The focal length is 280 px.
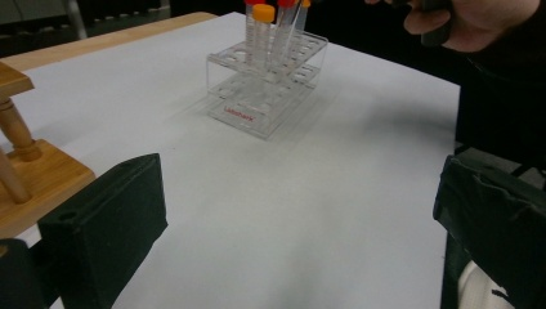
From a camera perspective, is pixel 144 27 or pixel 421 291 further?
pixel 144 27

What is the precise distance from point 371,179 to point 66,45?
515mm

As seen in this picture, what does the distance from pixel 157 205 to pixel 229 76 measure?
235 millimetres

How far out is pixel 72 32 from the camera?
5.958 feet

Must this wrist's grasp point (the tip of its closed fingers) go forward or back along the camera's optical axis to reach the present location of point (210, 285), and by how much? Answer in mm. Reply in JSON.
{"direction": "forward", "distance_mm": 71}

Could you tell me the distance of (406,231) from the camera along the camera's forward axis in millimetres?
240

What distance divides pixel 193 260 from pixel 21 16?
5.889 feet

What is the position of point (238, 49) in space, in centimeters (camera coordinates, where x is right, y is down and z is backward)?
(-3.8, -11.8, -31.3)

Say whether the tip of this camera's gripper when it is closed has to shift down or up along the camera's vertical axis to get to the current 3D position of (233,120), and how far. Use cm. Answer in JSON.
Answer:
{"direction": "up", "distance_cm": 4.6}

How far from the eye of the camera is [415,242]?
232 millimetres

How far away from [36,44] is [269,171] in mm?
2058

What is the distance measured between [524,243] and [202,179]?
22.6 cm

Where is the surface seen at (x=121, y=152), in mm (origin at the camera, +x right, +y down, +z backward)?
(-144, -2, -265)

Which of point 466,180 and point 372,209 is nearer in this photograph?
point 466,180

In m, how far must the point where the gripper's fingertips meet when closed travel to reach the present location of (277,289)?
0.113

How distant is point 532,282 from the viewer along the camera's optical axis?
60mm

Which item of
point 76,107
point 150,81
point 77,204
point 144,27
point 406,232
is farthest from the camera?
point 144,27

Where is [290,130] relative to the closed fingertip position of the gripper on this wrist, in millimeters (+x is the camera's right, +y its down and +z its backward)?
(11, -36, -215)

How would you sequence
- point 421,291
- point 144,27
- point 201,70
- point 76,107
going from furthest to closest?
point 144,27 → point 201,70 → point 76,107 → point 421,291

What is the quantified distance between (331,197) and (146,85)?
274 mm

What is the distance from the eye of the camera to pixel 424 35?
0.267 m

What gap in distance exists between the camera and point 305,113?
0.360m

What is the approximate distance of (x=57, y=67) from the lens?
1.190ft

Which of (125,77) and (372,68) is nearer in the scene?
(125,77)

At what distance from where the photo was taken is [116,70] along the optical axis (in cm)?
38.1

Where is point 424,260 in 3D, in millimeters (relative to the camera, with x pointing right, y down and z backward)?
(120, 84, -221)

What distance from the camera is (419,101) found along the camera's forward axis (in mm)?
433
